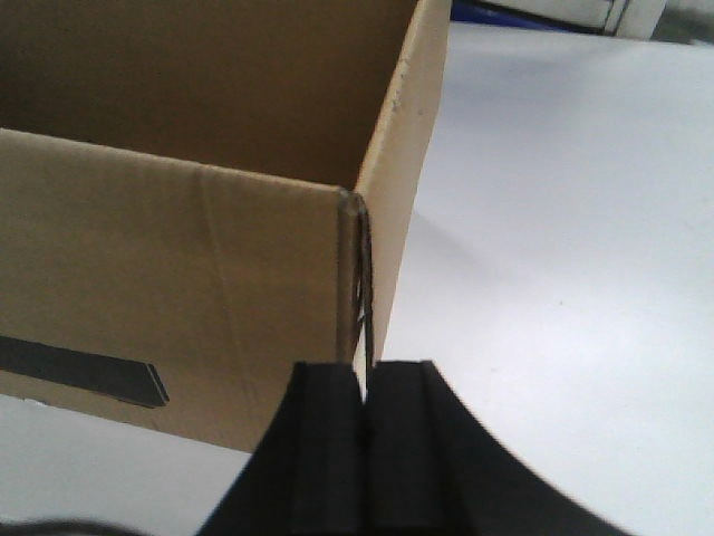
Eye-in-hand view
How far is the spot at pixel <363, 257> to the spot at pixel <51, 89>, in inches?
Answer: roughly 16.9 inches
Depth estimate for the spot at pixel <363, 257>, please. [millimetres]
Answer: Roughly 201 millimetres.
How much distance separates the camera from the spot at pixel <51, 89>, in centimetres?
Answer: Somewhere near 49.8 centimetres.
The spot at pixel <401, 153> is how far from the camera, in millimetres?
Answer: 268 millimetres.
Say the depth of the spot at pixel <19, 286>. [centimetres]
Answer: Roughly 25.2 centimetres from the viewpoint.
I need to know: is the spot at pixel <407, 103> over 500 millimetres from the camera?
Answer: No
